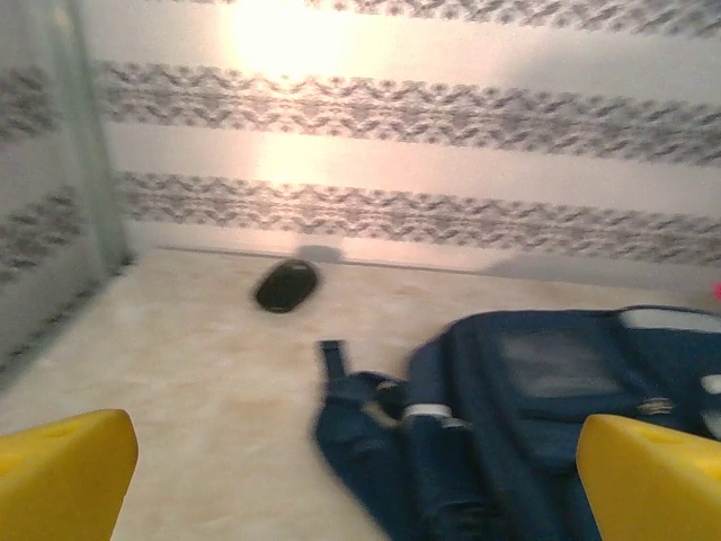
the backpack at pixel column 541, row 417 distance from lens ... 12.1 inches
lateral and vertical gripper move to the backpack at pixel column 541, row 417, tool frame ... Right: 5.1 inches; down: 6.0 inches
